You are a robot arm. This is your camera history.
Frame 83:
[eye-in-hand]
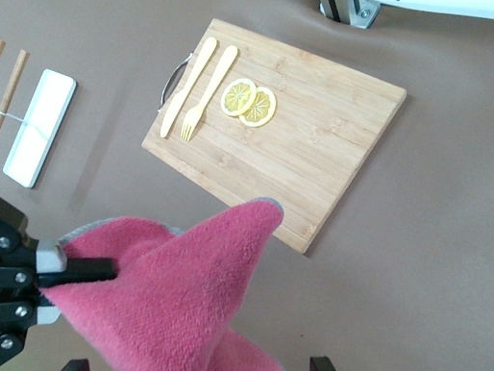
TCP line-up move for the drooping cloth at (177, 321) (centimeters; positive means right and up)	[-1.3, 1.0]
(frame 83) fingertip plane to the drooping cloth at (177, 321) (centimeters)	2.3
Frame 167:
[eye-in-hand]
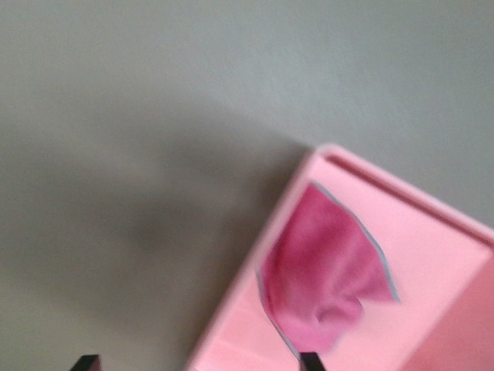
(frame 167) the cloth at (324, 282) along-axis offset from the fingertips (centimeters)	21.2
